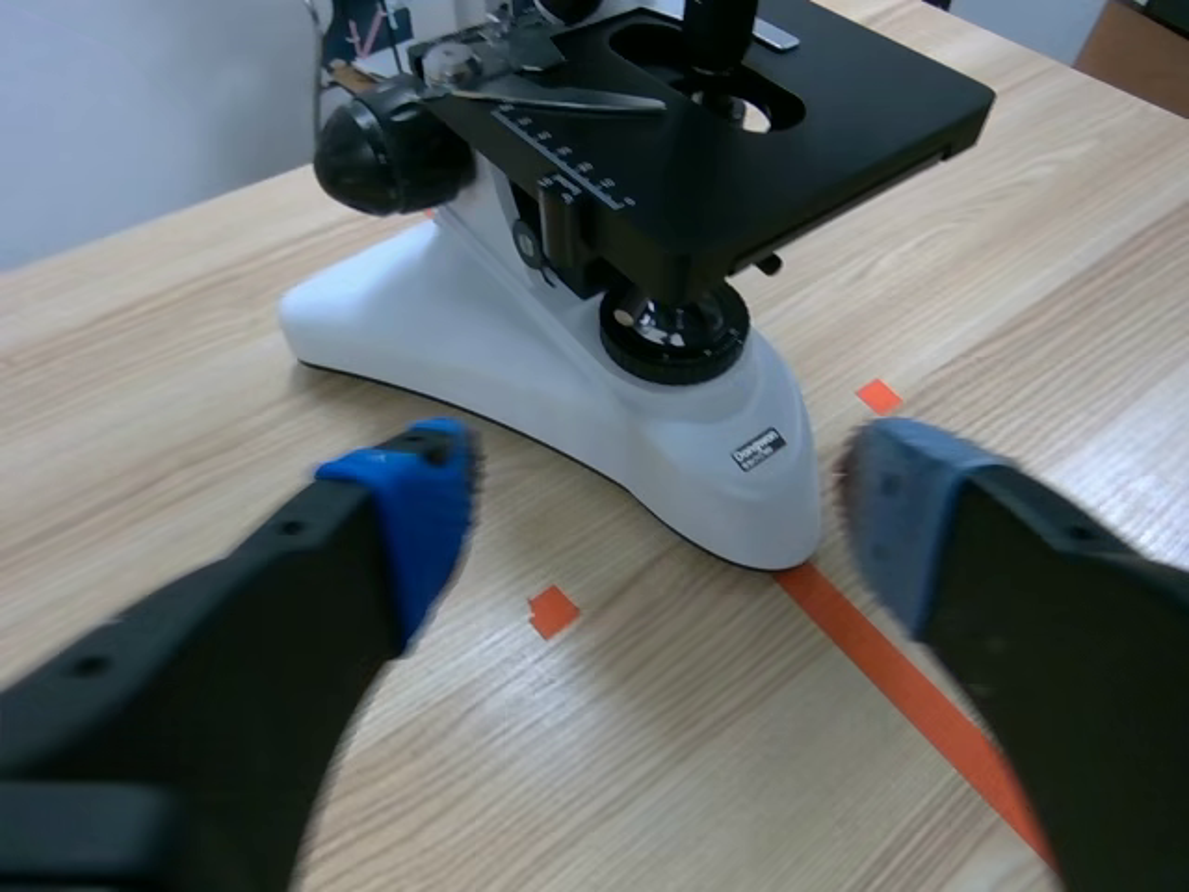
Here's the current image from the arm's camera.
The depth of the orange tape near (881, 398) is 397 mm.
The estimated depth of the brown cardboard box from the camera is 818 mm.
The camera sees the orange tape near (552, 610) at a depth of 322 mm.
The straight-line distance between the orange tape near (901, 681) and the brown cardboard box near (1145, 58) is 895 mm.
